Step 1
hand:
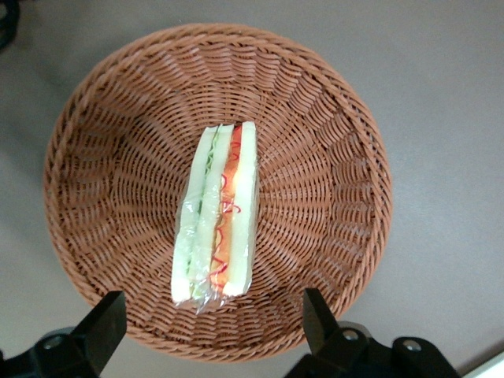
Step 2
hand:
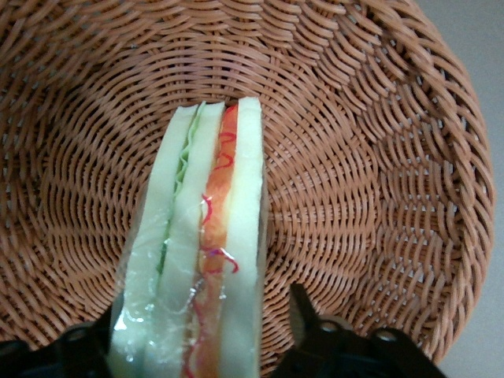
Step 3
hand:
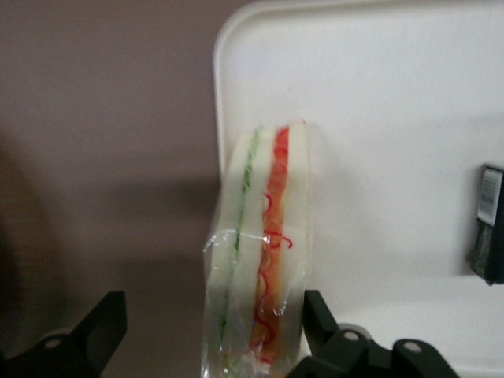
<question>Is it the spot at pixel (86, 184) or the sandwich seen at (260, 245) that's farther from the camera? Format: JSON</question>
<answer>{"value": "spot at pixel (86, 184)"}</answer>
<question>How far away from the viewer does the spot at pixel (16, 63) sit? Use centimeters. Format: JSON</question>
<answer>{"value_cm": 22.6}</answer>
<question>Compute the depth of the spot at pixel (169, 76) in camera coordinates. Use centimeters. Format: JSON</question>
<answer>{"value_cm": 21.3}</answer>
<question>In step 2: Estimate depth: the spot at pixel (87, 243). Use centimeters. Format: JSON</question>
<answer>{"value_cm": 19.8}</answer>
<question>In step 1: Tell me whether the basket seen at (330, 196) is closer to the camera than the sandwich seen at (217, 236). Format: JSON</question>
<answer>{"value": false}</answer>
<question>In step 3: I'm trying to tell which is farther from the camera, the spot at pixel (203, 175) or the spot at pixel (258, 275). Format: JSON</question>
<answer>{"value": "spot at pixel (203, 175)"}</answer>
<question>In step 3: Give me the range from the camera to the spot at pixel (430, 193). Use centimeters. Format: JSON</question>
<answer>{"value_cm": 20.5}</answer>
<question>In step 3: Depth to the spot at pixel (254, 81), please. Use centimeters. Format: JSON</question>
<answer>{"value_cm": 20.4}</answer>
